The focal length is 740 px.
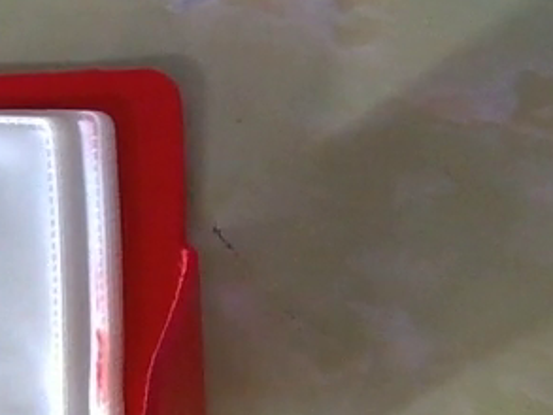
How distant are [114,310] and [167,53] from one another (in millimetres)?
45

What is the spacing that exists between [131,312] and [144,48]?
4.6 cm

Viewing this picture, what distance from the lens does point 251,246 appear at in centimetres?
12.4

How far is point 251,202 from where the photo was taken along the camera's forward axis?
123 mm

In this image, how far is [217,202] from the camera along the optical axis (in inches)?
4.91

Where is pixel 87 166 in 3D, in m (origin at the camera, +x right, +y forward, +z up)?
(-0.032, 0.122, 0.007)

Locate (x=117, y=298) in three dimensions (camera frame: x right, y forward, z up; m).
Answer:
(-0.027, 0.124, -0.016)

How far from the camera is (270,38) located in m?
0.120

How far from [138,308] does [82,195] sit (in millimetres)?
22

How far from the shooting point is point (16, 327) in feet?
0.421

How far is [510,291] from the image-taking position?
0.116 metres

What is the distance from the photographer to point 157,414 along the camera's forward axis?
10.8 centimetres

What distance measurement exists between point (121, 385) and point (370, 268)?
0.156 ft

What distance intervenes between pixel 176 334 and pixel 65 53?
5.4cm

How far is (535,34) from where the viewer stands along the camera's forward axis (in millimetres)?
112

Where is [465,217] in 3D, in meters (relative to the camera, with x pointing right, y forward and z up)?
(0.029, 0.116, -0.001)

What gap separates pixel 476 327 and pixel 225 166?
0.047 meters

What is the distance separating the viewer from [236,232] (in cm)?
12.4
